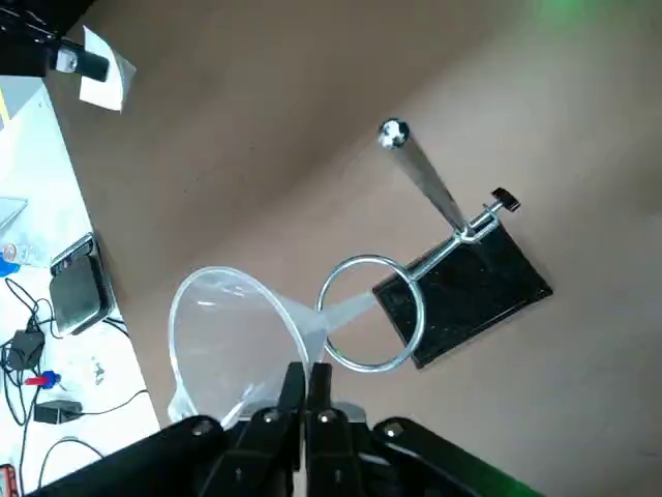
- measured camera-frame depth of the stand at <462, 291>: 22.1 in
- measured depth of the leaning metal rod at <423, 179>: 6.8 in
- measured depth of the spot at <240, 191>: 29.5 in
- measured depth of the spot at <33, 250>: 38.7 in
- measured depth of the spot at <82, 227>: 36.2 in
